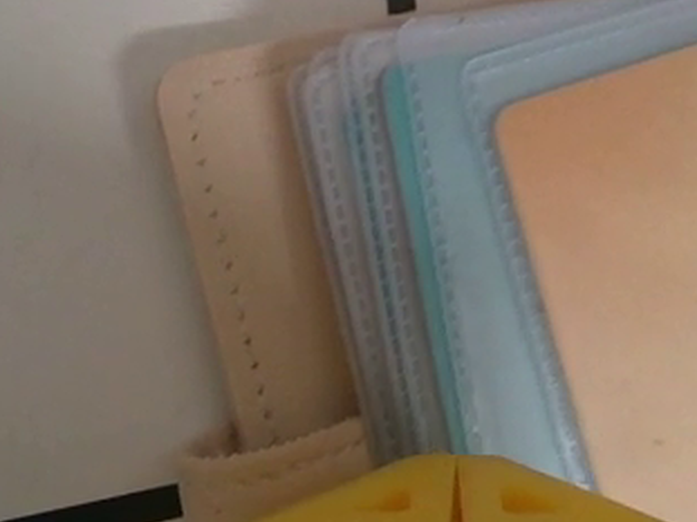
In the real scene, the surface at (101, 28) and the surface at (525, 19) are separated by 1.9 inches, point to point.
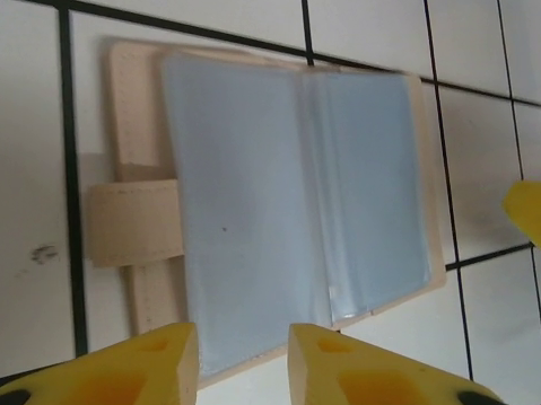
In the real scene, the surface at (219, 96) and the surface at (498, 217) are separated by 8.4 inches, point to point.
